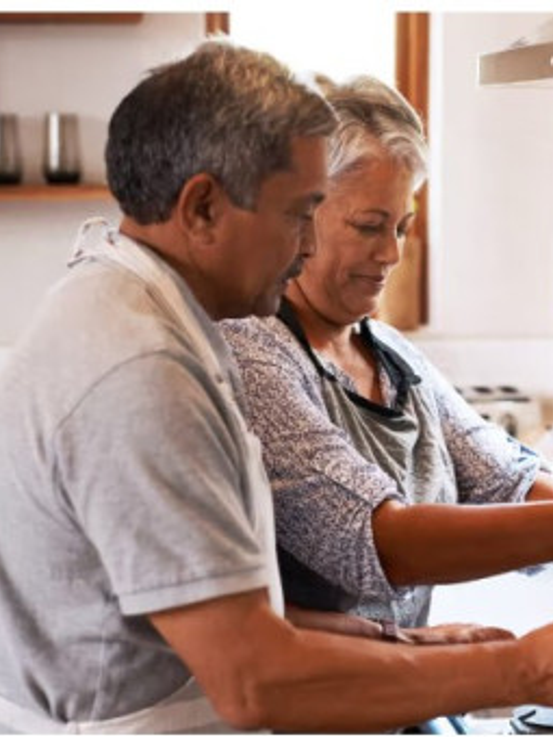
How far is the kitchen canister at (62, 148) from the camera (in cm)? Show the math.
Edges: (62, 112), (62, 185)
Real span ≈ 17.6 cm
Span in pixels = 185 - 112 = 73 px
Focal length ≈ 1780 px
Depth = focal length * real span / span in pixels = 1780 * 17.6 / 73 = 429.2 cm
